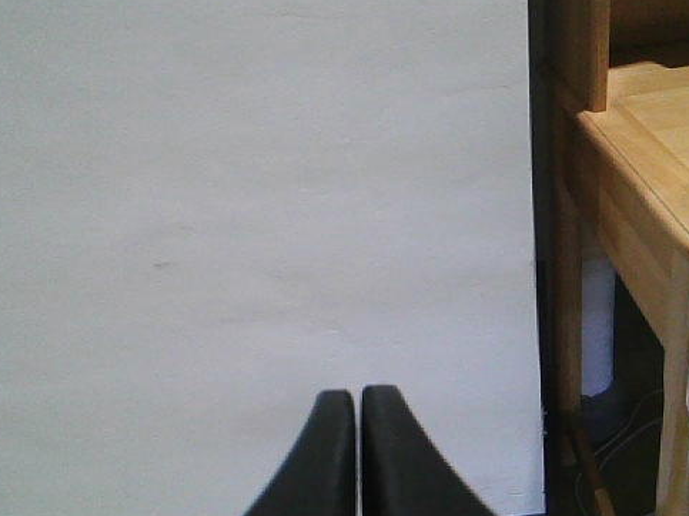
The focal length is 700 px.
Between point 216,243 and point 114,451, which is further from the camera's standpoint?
point 114,451

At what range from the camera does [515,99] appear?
74.5cm

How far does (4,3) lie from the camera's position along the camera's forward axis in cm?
70.1

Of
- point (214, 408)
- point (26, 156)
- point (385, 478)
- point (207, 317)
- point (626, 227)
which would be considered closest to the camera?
point (385, 478)

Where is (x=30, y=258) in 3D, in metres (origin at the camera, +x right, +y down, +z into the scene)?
(-0.374, 0.001, 0.852)

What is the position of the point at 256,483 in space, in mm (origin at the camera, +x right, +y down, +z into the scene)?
(-129, 332, 1040)

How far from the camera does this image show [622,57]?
90.1 centimetres

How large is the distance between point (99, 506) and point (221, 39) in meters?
0.728

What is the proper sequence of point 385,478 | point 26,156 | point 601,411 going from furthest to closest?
1. point 601,411
2. point 26,156
3. point 385,478

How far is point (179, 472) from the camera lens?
3.374 feet

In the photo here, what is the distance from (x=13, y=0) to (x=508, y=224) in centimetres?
57.0

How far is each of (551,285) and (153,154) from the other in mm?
607

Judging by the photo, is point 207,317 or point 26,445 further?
point 26,445

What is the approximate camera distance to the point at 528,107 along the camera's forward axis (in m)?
0.749

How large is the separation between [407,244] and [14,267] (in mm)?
471

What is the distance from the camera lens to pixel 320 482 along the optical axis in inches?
3.39

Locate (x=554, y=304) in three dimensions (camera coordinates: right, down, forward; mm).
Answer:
(320, 71, 1077)

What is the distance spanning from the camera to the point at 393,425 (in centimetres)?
10.1

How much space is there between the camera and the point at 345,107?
2.470 ft

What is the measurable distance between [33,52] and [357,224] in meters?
0.384

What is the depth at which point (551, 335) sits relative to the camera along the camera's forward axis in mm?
1112

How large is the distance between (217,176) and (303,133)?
0.362 ft

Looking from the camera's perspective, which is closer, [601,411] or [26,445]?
[26,445]
